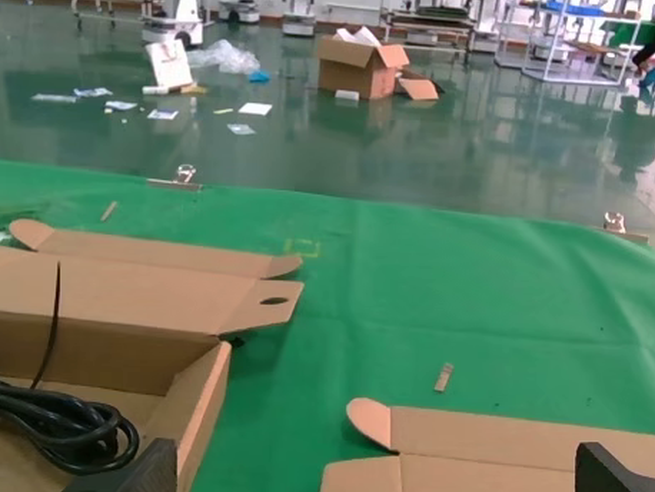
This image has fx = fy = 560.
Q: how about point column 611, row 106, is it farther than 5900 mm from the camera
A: no
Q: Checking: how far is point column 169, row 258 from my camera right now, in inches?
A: 22.5 in.
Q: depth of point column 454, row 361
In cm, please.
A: I'd say 46.5 cm.
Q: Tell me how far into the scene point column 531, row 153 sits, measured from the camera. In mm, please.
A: Roughly 3473 mm.
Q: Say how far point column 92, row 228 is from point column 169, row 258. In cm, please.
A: roughly 11.5 cm
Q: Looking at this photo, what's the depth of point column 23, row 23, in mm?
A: 5095 mm from the camera.
